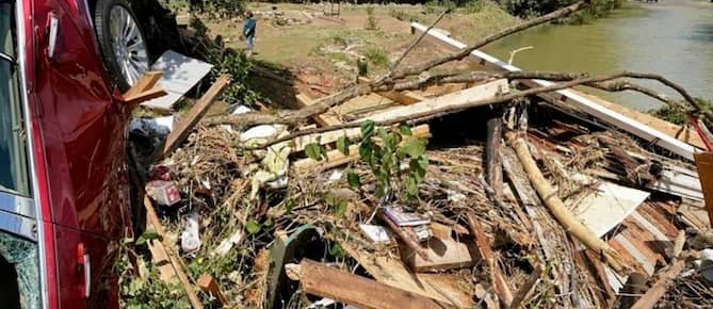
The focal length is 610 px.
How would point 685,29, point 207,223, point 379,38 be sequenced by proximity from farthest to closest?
point 685,29
point 379,38
point 207,223

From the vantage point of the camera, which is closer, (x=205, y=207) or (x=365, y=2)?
(x=205, y=207)

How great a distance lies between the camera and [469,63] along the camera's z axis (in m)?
6.56

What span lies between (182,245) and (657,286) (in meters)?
2.54

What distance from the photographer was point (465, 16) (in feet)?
85.3

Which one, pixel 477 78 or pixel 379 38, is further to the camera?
pixel 379 38

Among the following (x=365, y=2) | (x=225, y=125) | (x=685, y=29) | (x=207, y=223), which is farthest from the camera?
(x=365, y=2)

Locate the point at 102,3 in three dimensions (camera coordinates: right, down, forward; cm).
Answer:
(-184, -109, 424)

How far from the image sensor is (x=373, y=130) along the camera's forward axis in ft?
11.9

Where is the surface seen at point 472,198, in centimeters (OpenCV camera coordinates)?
(71, 28, 387)

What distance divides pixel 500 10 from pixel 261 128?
2794 centimetres

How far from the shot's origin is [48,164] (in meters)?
2.46

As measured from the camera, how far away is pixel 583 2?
4843 mm

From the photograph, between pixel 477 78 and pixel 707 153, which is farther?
pixel 477 78

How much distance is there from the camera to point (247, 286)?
335 cm

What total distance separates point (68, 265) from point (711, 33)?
32.1 m

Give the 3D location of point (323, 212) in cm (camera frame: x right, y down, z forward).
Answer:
(-21, 34, 354)

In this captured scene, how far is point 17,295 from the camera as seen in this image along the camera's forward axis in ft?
7.26

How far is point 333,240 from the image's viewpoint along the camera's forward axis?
11.0ft

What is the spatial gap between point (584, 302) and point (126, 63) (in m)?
3.55

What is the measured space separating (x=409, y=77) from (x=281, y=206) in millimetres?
1896

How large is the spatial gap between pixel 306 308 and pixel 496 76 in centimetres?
282

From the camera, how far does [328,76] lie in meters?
12.1
